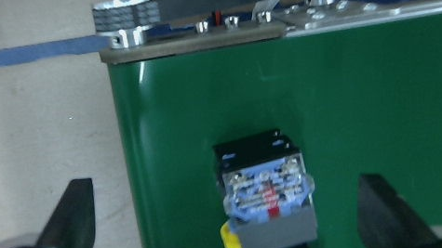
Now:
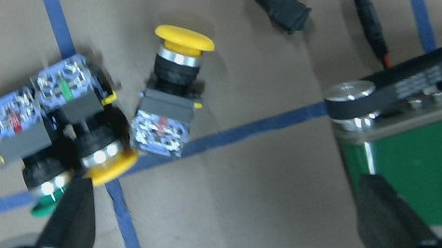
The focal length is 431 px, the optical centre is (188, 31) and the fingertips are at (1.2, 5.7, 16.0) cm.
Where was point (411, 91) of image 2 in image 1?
[200, 10]
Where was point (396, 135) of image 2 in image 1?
[167, 57]
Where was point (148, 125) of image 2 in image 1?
out of view
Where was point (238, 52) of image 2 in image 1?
out of view
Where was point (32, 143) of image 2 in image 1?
out of view
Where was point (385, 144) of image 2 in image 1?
[152, 67]
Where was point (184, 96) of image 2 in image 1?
out of view
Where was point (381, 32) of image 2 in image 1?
out of view
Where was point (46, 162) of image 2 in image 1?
out of view
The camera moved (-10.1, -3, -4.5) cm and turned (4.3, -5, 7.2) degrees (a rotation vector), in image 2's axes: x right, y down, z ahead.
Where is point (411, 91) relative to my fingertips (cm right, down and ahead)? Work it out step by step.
Same point in image 1: (200, 10)
Lens distortion: small
With the camera's turn undone = (200, 10) rotated by (-4.3, 5, -7.2) degrees = (237, 39)
Disparity in x = 237 - 411 = -174 px
Pixels from centre = 237 - 188 = 49 px
Depth = (focal length * move right - pixels from centre * move ahead) / disparity = (431 * (-10.1) - 49 * (-4.5)) / (-174) = (-4353.1 - (-220.5)) / (-174) = -4132.6 / (-174) = 23.8 cm
Right of the camera = (x - centre x) * depth / focal length = (411 - 188) * 23.8 / 431 = 12.3 cm
Down from the camera = (y - centre y) * depth / focal length = (91 - 31) * 23.8 / 431 = 3.3 cm
From the fingertips = (right, down, depth) - fingertips = (12.3, 3.3, 23.8) - (1.2, 5.7, 16.0) = (11.1, -2.4, 7.8) cm
Between the fingers? no
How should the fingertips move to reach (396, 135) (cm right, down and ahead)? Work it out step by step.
Same point in image 1: (167, 57)
Lens distortion: small
With the camera's turn undone = (167, 57) rotated by (-4.3, 5, -7.2) degrees = (210, 90)
Disparity in x = 210 - 396 = -186 px
Pixels from centre = 210 - 188 = 22 px
Depth = (focal length * move right - pixels from centre * move ahead) / disparity = (431 * (-10.1) - 22 * (-4.5)) / (-186) = (-4353.1 - (-99)) / (-186) = -4254.1 / (-186) = 22.9 cm
Right of the camera = (x - centre x) * depth / focal length = (396 - 188) * 22.9 / 431 = 11.1 cm
Down from the camera = (y - centre y) * depth / focal length = (135 - 31) * 22.9 / 431 = 5.5 cm
From the fingertips = (right, down, depth) - fingertips = (11.1, 5.5, 22.9) - (1.2, 5.7, 16.0) = (9.9, -0.2, 6.9) cm
Between the fingers? no
